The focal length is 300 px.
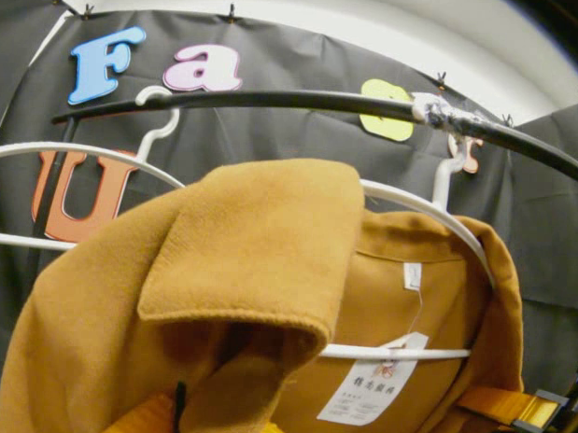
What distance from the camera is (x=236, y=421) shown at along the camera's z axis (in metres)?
0.073

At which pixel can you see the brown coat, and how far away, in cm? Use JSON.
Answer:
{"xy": [119, 323], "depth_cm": 7.6}

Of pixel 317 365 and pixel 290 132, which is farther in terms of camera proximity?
pixel 290 132

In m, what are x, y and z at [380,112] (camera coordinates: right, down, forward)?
(0.064, -0.076, 0.177)

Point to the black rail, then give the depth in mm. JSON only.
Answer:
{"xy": [305, 102], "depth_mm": 191}

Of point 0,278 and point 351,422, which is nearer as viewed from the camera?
point 351,422

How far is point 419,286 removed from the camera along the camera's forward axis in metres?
0.161

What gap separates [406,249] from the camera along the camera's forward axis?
0.165 m

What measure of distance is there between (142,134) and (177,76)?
231mm

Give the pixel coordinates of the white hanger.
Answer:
[417, 202]

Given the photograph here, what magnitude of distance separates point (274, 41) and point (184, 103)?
0.770 metres

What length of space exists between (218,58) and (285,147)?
0.371 m

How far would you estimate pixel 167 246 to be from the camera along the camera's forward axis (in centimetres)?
8.0

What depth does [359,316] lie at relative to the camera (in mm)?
147

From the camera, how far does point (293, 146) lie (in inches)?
27.79

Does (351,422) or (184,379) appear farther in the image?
(351,422)

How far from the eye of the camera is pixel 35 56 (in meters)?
0.559

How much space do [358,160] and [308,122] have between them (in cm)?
16.0

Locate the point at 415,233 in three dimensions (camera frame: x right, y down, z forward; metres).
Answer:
(0.077, 0.009, 0.167)

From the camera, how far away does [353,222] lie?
10.1 centimetres
